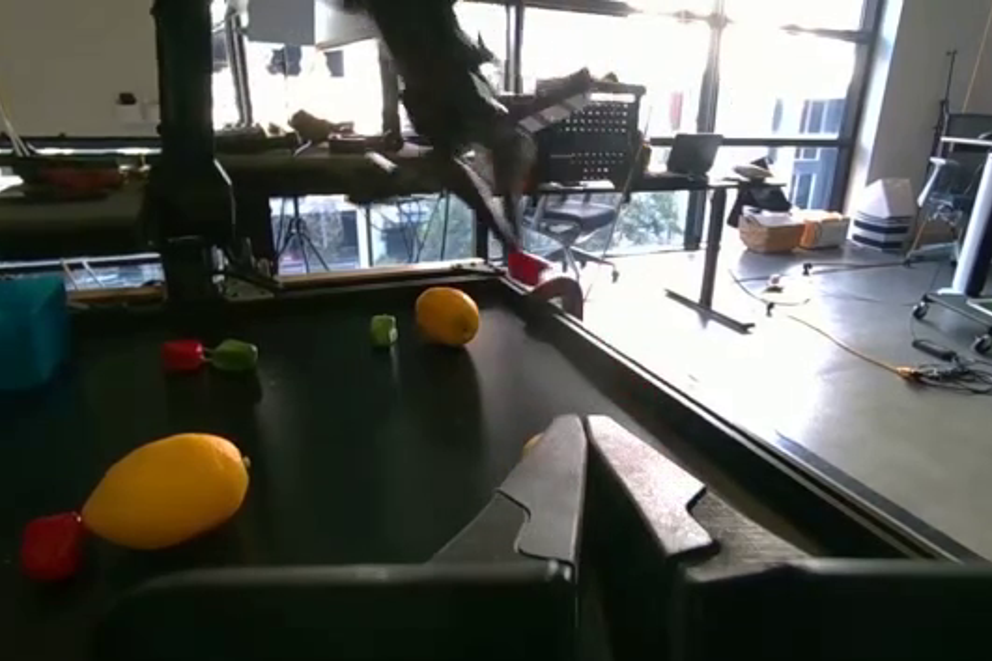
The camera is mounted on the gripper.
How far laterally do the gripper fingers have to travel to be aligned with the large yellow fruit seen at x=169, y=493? 8.0in to the left
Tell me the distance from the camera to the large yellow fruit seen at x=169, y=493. 12.4in
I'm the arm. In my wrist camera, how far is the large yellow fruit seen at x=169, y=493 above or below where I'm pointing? 5.1in down
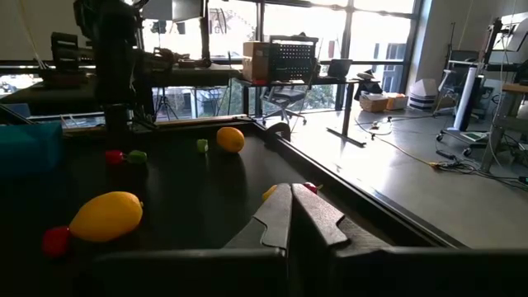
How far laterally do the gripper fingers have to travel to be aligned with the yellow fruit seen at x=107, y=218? 8.0in to the left
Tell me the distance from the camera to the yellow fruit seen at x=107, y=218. 12.4in
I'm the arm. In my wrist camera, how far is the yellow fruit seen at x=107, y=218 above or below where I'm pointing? 5.1in down
